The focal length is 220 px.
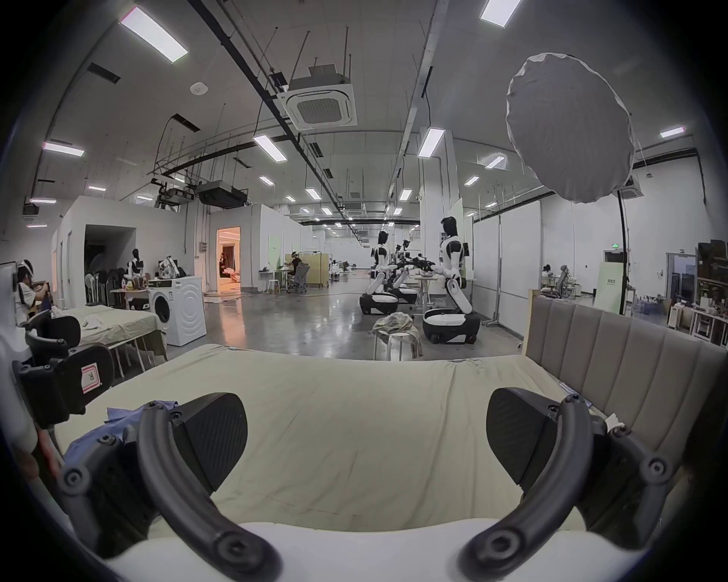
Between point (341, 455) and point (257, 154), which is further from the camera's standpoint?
point (257, 154)

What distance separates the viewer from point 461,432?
0.520m

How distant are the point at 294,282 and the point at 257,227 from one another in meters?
2.403

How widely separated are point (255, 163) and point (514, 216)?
29.042 ft

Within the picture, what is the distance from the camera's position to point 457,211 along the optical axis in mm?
3495

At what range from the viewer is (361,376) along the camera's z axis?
917mm

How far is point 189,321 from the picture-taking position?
2178 mm

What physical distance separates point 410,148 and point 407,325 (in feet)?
22.577

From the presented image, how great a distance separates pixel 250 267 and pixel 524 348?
781.2 centimetres

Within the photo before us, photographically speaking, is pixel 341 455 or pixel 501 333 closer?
pixel 341 455

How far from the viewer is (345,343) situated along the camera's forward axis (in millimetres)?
2734

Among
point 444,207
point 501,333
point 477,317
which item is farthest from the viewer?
point 444,207

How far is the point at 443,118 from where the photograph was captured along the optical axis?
4582 mm

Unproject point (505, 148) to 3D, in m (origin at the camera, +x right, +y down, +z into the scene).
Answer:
(5.039, -5.097, 5.468)

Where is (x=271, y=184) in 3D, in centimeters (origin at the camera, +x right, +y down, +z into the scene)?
(-385.1, -445.9, 778.8)

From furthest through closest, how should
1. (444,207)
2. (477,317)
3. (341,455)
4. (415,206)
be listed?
1. (415,206)
2. (444,207)
3. (477,317)
4. (341,455)

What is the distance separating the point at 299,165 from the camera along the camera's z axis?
7233 mm

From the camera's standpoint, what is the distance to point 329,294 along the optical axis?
692.2cm

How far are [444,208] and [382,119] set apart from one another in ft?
10.665

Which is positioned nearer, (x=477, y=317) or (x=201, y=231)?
(x=477, y=317)

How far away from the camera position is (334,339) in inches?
112.99

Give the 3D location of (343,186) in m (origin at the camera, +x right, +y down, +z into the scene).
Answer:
(-0.883, -4.594, 8.687)

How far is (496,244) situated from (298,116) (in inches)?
148.31
